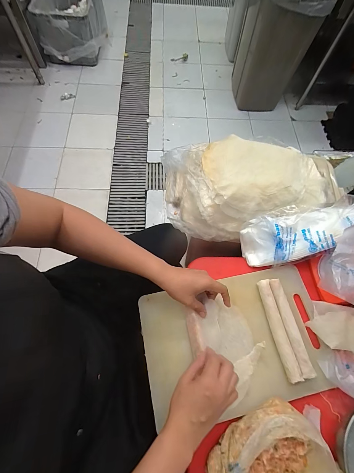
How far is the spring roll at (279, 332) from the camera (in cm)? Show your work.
Opposite edges: (260, 280), (297, 383)
Physical size ≈ 23.6 cm
Size in the image = sqrt((297 - 260)^2 + (383 - 280)^2) = 109 px
Focal length ≈ 230 px
Depth = focal length * physical size / size in the image = 230 * 23.6 / 109 = 49.8 cm
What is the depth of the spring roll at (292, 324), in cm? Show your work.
Opposite edges: (273, 279), (310, 378)
Physical size ≈ 22.9 cm
Size in the image = sqrt((310 - 273)^2 + (378 - 279)^2) = 106 px
Depth = focal length * physical size / size in the image = 230 * 22.9 / 106 = 49.7 cm
